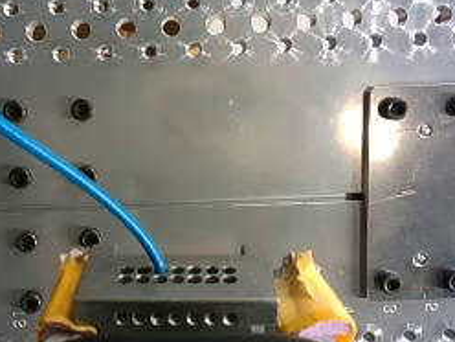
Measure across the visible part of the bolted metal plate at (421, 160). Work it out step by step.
Physical span: about 9.9 cm
Edge pixels: (421, 87), (421, 298)
Apparent span = 298 - 87 = 211 px
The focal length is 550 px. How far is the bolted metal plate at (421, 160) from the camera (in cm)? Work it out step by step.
Depth = focal length * physical span / apparent span = 550 * 9.9 / 211 = 25.8 cm
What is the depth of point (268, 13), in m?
0.245
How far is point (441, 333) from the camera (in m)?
0.272
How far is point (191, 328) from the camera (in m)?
0.109
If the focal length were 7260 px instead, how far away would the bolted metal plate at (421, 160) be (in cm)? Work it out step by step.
Depth = focal length * physical span / apparent span = 7260 * 9.9 / 211 = 340.6 cm
